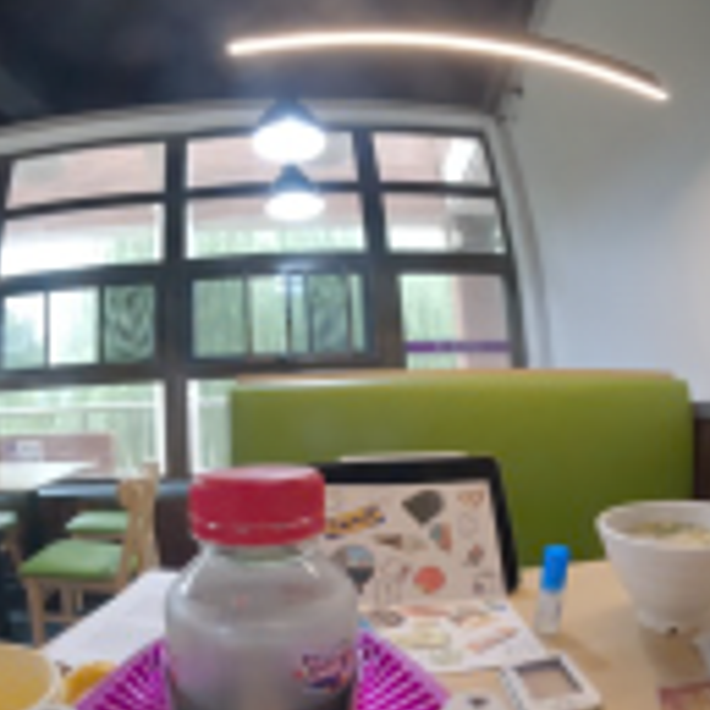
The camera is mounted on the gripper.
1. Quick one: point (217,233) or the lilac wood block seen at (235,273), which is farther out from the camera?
Not in this picture.
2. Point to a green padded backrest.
(525,432)
